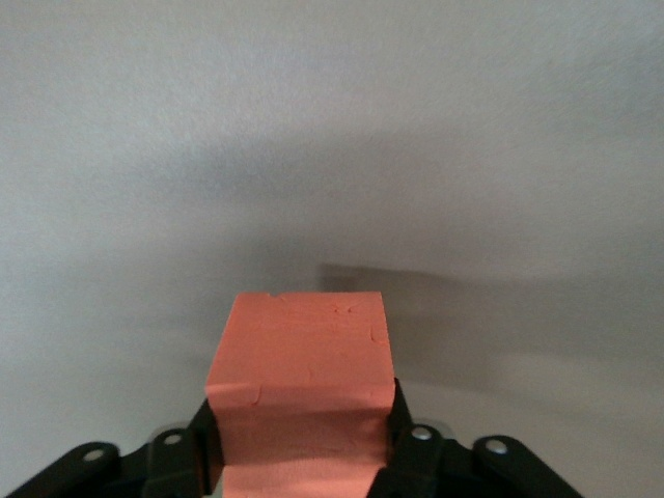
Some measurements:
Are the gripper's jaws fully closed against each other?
No, they're held apart by a block.
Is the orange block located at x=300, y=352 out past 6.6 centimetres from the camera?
yes
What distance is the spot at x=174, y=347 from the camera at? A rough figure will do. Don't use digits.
twenty-six centimetres
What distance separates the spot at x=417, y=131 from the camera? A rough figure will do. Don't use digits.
eighteen centimetres
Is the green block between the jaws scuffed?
Yes, but it's orange, not green.
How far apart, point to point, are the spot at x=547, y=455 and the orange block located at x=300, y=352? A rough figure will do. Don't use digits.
sixteen centimetres
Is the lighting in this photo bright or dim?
Fairly dim, with soft shadows.
